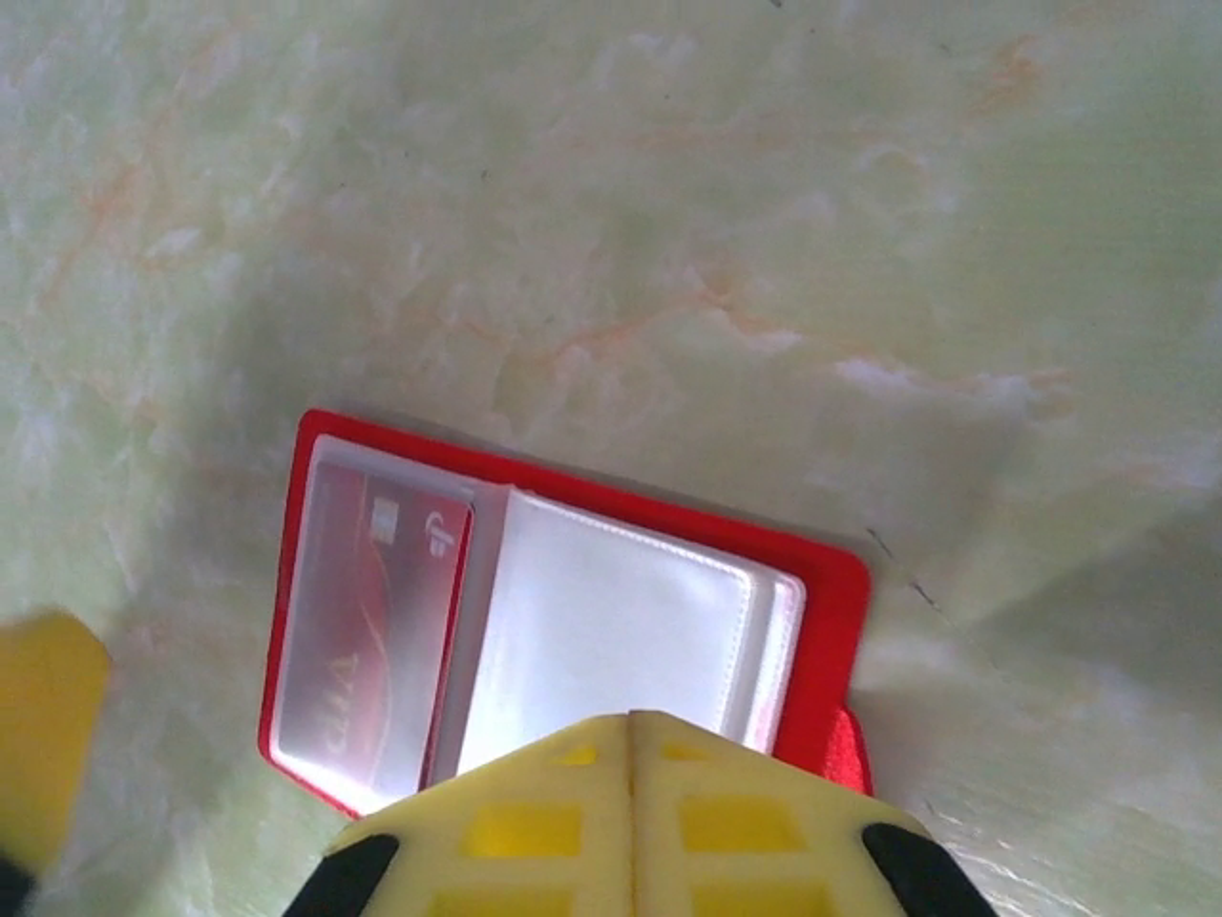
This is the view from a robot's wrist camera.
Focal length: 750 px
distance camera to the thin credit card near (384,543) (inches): 7.5
